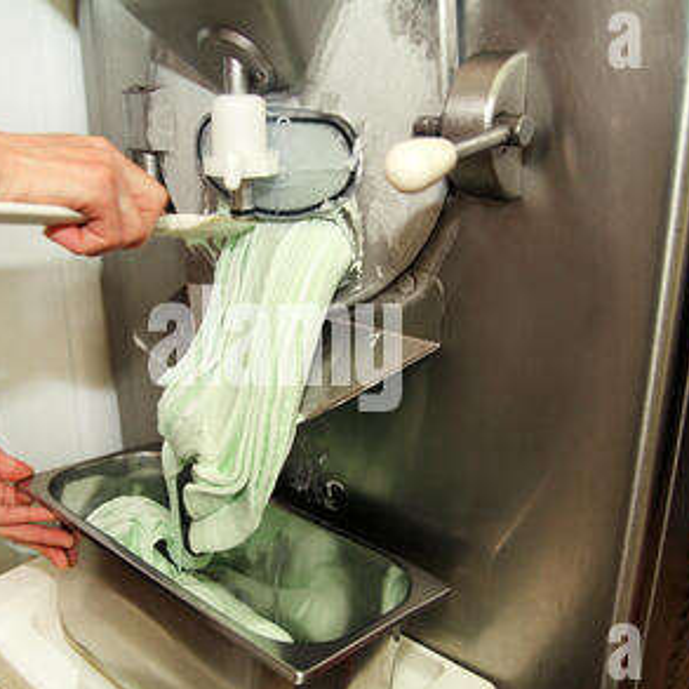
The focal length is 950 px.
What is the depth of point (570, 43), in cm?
73.1
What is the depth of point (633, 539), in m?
0.792
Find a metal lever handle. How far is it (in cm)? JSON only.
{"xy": [447, 154], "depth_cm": 67.6}
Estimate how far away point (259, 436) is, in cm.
85.1
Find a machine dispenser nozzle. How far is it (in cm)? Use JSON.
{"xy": [238, 121], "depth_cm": 84.0}
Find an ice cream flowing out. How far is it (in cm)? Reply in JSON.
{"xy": [236, 407], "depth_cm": 87.7}
